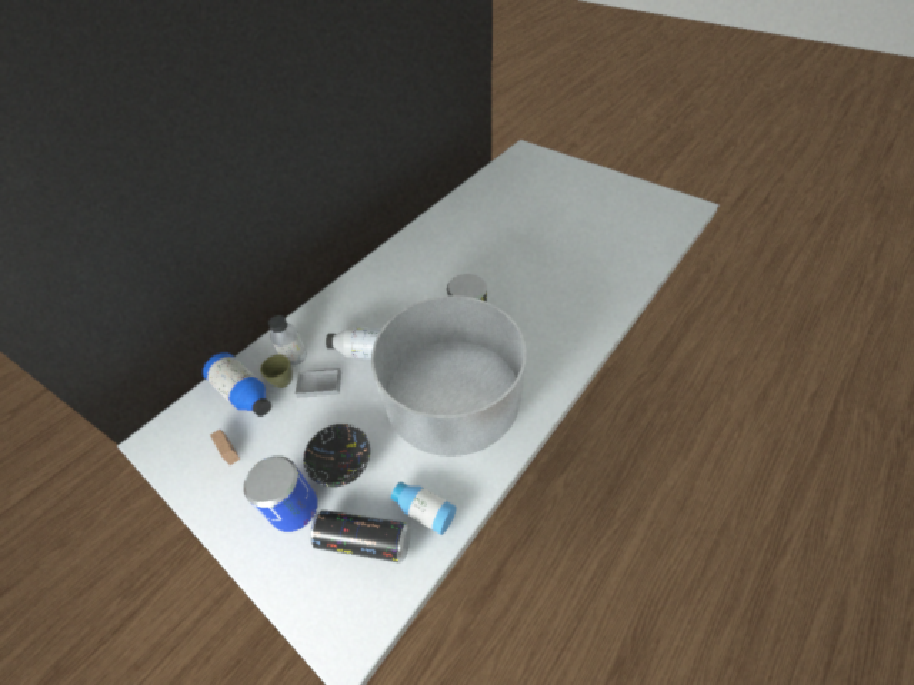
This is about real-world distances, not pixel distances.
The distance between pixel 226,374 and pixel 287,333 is 5 inches.
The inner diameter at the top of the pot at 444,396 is 9 inches.
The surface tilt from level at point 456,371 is 0 degrees.
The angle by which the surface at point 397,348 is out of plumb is 1 degree.
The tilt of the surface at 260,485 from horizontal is 0 degrees.
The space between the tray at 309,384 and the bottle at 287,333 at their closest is 1 inch.
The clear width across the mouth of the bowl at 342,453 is 4 inches.
